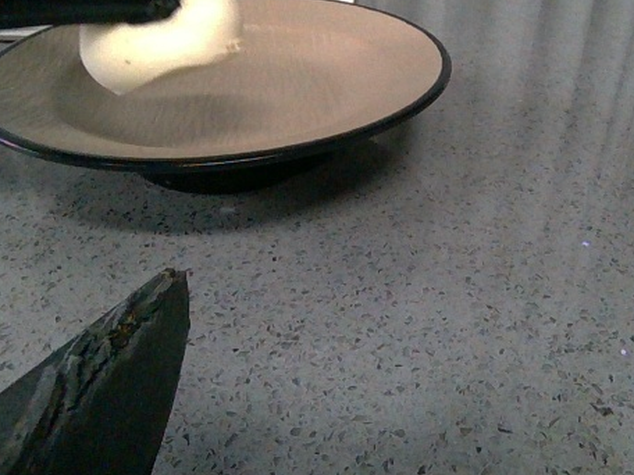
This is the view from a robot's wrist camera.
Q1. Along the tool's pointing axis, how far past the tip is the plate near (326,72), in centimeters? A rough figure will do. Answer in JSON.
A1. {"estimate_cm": 22}

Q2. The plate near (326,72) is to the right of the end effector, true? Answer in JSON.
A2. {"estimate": false}

